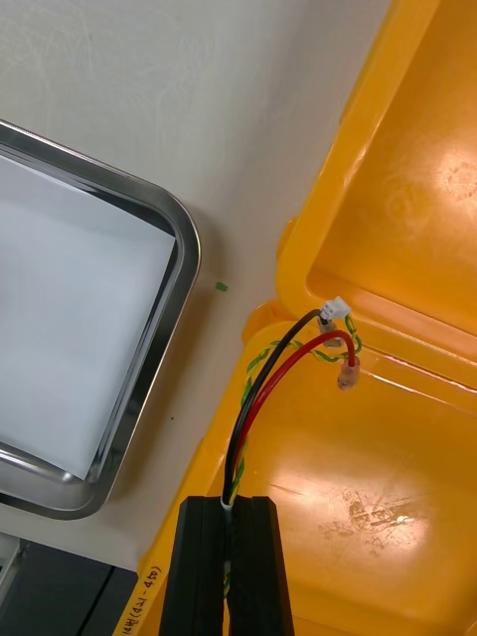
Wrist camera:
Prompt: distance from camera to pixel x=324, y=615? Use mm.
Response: 360

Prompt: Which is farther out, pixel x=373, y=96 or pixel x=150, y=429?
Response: pixel x=150, y=429

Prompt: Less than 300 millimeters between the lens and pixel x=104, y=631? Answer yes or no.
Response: no

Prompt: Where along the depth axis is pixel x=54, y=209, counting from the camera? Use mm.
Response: 245

